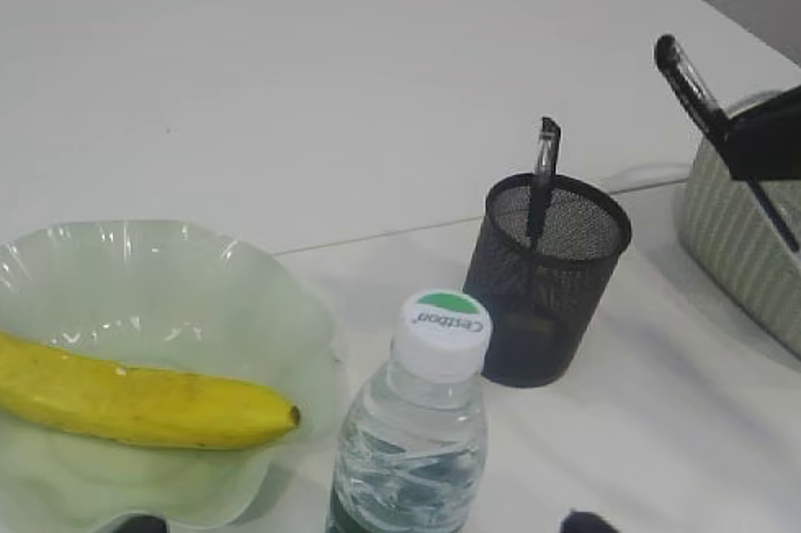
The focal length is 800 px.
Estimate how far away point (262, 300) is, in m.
0.47
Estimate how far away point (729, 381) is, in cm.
53.5
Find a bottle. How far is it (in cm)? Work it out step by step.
Position in the image: (409, 483)
Endpoints: (337, 446), (482, 469)
Size in the image = √((482 − 337)² + (469 − 446)²) = 147 px
Actual size ≈ 5.7 cm
Distance from the camera = focal length × actual size / size in the image = 800 × 5.7 / 147 = 31.0 cm
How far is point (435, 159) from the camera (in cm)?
68.2
